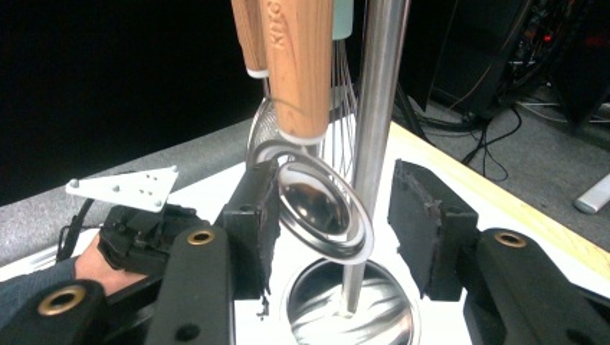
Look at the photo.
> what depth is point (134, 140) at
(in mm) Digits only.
1276
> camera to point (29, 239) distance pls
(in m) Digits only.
1.24
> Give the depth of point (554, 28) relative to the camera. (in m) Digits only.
1.57
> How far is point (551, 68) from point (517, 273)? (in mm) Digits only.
2165
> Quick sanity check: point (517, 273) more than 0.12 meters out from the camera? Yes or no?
No.
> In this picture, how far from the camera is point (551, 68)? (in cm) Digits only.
168
